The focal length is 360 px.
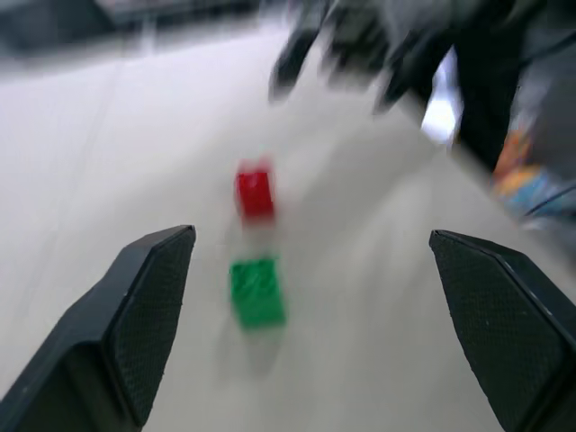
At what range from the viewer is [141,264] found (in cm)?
7.0

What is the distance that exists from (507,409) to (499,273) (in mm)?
27

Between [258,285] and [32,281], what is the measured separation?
226 millimetres

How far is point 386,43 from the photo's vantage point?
25.1 cm

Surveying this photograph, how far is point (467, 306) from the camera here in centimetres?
8.3

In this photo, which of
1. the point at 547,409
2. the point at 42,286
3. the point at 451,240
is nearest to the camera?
the point at 547,409

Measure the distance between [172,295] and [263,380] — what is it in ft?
0.51

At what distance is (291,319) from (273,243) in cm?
7.8

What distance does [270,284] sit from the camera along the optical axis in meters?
0.23

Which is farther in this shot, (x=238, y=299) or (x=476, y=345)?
(x=238, y=299)

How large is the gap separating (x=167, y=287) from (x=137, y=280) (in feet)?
0.04

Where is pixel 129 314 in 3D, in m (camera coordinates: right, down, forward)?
(-0.028, 0.017, 0.061)

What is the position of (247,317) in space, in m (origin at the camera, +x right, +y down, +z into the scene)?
(-0.027, 0.067, 0.236)

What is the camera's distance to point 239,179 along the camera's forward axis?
1.033ft

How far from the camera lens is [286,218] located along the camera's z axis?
322 mm

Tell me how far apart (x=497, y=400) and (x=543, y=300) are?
2.4 cm

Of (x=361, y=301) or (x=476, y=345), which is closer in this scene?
(x=476, y=345)

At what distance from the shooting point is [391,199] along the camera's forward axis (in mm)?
324

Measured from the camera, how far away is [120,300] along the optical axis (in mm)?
61

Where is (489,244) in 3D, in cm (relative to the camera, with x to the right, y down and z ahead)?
(4.6, 0.6, 8.1)

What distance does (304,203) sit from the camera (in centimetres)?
33.4

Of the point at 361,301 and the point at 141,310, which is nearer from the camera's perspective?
the point at 141,310

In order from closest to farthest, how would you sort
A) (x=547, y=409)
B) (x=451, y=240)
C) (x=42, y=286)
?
(x=547, y=409) < (x=451, y=240) < (x=42, y=286)
